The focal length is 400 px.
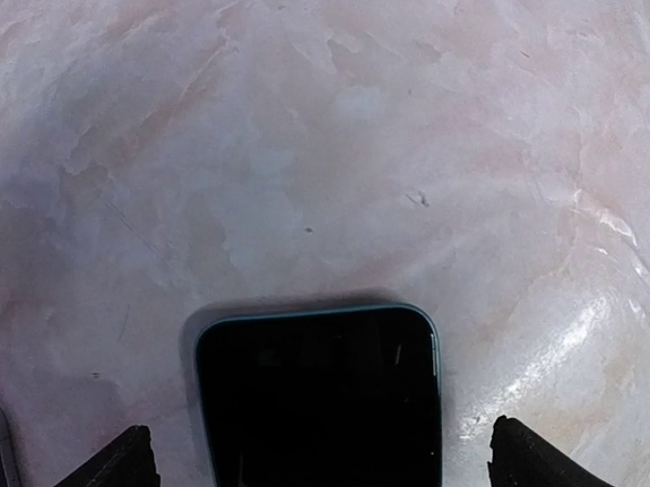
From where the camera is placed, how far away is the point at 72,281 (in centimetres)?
12.2

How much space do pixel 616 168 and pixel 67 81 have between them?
0.219 metres

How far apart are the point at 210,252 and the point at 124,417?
67mm

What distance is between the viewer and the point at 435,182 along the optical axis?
123mm

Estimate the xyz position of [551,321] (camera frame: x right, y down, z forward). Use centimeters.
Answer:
(7.7, 2.6, 11.9)

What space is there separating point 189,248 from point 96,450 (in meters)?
0.085

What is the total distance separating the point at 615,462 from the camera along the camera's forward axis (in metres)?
0.113

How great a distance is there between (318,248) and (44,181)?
4.27 inches

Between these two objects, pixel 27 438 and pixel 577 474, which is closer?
pixel 577 474

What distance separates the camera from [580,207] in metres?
0.122

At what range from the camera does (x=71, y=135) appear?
0.127 metres

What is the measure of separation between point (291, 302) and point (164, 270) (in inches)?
1.68

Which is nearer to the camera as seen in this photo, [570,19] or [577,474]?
[577,474]

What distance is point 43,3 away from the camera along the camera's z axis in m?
0.135

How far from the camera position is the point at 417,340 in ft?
0.384

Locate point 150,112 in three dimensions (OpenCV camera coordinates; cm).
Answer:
(-6.1, -4.7, 12.7)

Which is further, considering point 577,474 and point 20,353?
point 20,353

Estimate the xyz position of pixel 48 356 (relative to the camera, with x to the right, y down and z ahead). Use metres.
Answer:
(-0.103, 0.042, 0.120)

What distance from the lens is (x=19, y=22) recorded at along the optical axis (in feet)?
0.441

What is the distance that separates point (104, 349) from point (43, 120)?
3.74 inches

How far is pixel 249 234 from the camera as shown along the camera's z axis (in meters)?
0.123
